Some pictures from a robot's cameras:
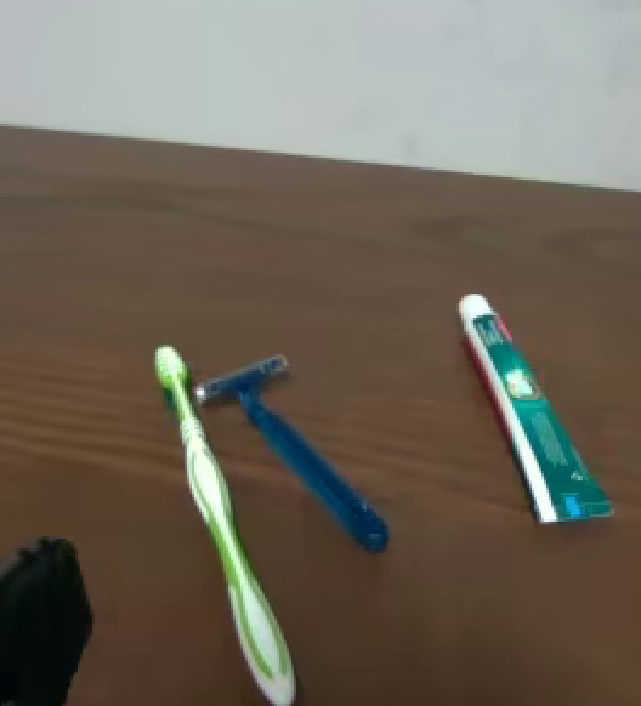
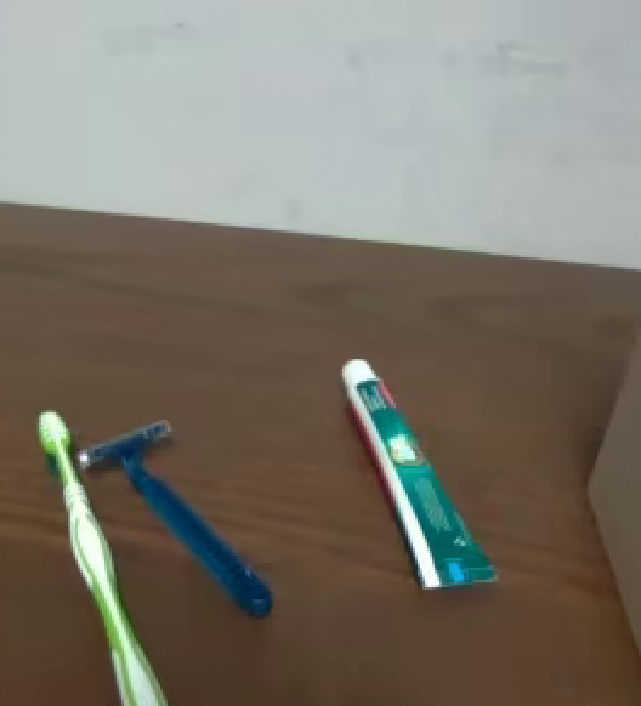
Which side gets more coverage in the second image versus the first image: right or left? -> right
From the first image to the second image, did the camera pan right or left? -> right
